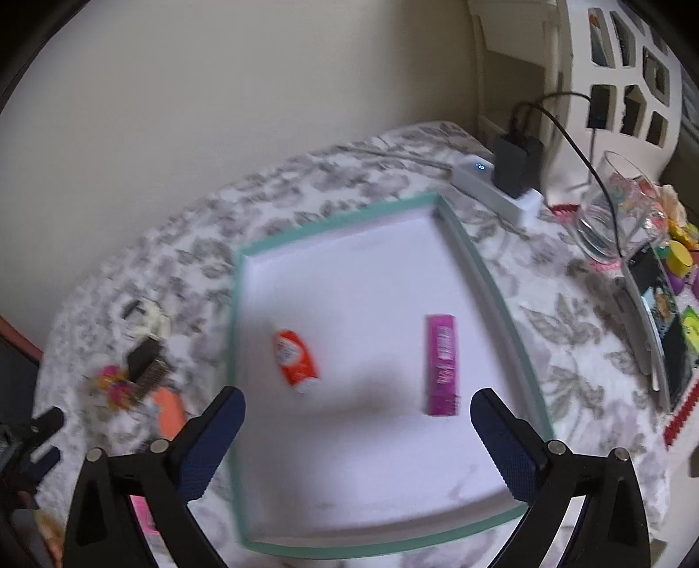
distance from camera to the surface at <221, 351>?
10.0 inches, roughly.
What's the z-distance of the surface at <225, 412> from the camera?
Depth: 3.3 inches.
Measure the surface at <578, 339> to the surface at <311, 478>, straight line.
9.9 inches or so.
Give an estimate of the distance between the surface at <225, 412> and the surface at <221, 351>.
About 7.6 inches apart.
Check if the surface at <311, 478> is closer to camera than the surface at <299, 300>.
yes
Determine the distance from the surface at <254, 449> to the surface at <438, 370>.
Straight line: 6.4 inches.
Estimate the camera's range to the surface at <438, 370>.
Its depth is about 7.2 inches.
